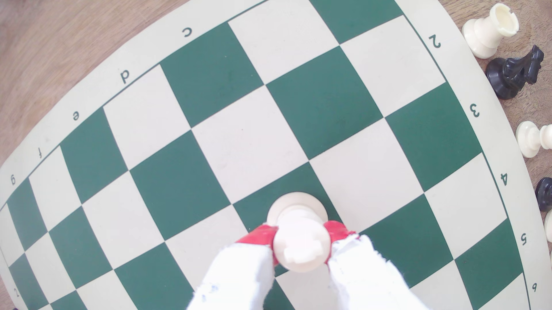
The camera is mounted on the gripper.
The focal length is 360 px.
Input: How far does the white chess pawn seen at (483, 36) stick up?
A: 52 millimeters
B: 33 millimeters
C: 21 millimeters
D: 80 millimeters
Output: B
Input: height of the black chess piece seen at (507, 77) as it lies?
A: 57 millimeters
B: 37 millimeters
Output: B
